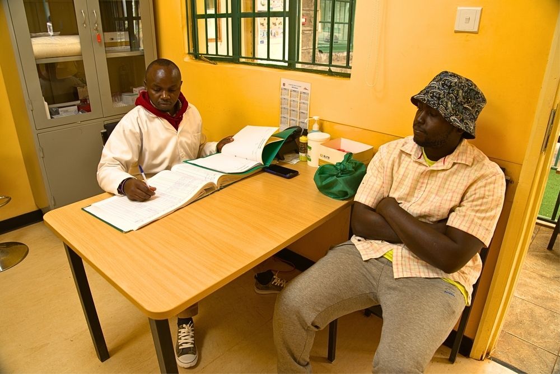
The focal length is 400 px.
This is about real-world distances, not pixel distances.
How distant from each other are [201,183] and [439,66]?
1069 millimetres

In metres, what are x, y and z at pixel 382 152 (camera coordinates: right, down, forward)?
(0.41, -0.14, 1.60)

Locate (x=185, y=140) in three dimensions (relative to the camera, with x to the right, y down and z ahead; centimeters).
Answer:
(-48, -24, 204)

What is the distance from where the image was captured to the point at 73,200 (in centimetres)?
276

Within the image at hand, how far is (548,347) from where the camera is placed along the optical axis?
1.90 metres

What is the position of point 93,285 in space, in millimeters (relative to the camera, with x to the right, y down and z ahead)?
(-1063, 559, 2283)

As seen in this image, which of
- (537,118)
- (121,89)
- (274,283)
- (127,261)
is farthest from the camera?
(121,89)

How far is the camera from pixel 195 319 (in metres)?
2.04

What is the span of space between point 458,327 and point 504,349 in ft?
0.99

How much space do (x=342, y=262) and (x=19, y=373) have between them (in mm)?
1471

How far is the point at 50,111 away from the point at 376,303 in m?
2.30

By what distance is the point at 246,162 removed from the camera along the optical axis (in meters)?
1.89

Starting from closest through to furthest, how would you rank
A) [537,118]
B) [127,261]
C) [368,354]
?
1. [127,261]
2. [537,118]
3. [368,354]

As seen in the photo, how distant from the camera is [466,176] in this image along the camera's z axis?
1.40 m

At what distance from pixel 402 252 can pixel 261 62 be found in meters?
1.37

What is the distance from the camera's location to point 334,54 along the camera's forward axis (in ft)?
6.54

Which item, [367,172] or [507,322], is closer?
[367,172]

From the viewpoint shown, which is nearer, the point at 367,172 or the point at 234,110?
the point at 367,172

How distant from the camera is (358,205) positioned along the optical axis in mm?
1559

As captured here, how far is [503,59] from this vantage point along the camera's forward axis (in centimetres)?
145

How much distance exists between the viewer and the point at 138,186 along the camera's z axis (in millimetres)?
1539

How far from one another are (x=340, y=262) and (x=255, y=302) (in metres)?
0.81

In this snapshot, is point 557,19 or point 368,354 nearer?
point 557,19
